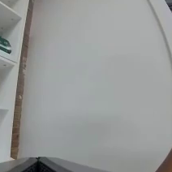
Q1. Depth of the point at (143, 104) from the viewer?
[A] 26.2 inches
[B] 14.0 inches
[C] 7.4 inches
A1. [A]

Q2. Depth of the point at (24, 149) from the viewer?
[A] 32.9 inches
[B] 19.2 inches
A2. [A]

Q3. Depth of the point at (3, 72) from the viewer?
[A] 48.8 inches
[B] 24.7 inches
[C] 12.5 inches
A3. [B]

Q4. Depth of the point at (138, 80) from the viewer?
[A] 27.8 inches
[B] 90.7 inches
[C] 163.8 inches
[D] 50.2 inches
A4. [A]

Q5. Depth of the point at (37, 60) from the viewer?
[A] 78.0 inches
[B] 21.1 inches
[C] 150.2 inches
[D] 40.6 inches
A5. [D]

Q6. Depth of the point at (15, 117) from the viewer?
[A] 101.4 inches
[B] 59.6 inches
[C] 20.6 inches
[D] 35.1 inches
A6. [D]

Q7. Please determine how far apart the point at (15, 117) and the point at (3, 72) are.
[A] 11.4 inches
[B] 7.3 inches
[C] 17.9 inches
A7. [C]

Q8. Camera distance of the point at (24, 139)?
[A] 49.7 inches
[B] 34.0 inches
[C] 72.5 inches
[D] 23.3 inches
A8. [B]

